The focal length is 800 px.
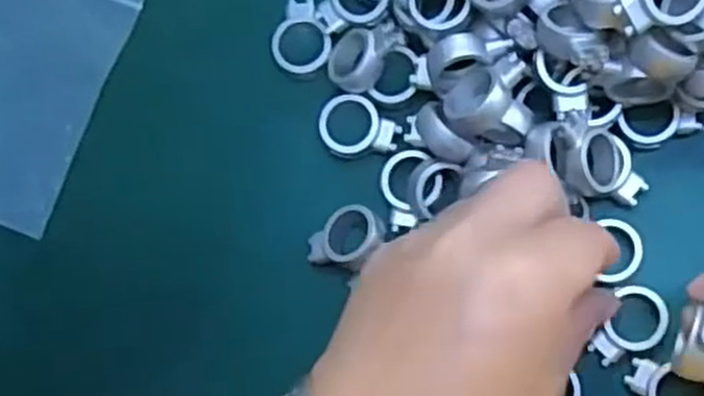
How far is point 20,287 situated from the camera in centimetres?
37.7

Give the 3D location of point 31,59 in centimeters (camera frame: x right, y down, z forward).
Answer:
(-14.3, -6.1, 39.2)

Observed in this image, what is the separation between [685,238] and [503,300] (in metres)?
0.13

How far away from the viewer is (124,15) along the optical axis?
384 mm

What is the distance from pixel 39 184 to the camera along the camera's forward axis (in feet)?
1.23

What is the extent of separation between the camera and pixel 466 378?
223mm

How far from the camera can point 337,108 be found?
13.57 inches

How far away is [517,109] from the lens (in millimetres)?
306

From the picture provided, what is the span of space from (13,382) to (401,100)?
0.733ft

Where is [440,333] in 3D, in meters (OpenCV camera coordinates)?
(0.026, 0.039, 0.222)

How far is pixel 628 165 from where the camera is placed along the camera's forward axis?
12.30 inches

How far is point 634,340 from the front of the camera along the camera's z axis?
0.30 metres

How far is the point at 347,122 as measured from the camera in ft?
1.12

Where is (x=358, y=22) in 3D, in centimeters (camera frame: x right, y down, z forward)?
(0.5, -7.2, 34.2)
